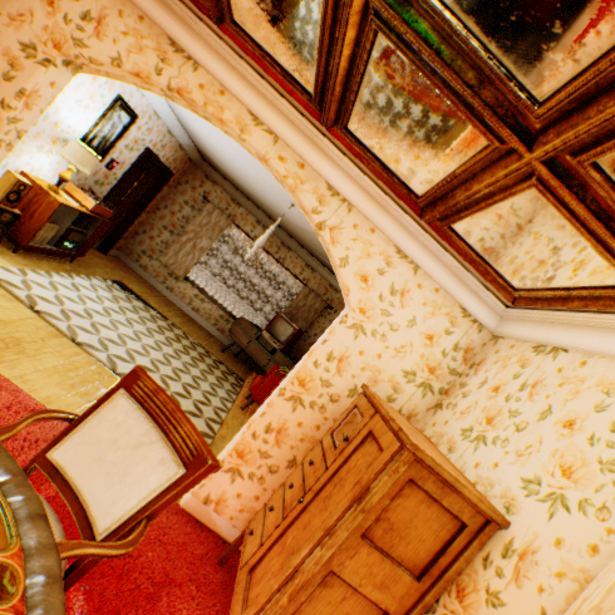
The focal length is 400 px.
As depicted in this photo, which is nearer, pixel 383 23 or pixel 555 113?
pixel 555 113

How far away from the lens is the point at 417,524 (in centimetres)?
199

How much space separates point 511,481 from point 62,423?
3.41 meters

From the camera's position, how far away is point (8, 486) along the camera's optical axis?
109cm

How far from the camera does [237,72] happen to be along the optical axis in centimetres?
332

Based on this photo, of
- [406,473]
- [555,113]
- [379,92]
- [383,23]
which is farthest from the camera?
[379,92]

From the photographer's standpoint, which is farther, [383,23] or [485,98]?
[383,23]

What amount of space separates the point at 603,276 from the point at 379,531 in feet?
5.79

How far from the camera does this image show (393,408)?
318cm

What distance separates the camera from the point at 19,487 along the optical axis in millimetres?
1101

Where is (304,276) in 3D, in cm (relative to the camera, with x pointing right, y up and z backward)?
(-5, 76, -1047)

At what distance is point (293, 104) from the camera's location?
330 centimetres

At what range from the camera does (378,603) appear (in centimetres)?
196

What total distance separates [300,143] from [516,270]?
1.95 meters

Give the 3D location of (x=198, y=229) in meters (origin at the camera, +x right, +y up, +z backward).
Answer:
(-2.65, 1.90, -10.25)

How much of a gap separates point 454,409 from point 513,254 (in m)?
1.33

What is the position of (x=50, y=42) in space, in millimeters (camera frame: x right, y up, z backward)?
(-1956, 2020, -3344)

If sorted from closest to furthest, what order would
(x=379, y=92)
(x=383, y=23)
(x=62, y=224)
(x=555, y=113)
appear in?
(x=555, y=113) < (x=383, y=23) < (x=379, y=92) < (x=62, y=224)

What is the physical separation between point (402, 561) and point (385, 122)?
8.04 feet

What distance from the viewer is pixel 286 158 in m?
3.43

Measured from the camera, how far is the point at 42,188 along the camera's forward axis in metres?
5.78

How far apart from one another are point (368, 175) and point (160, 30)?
6.47 ft

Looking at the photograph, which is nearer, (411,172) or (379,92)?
(379,92)
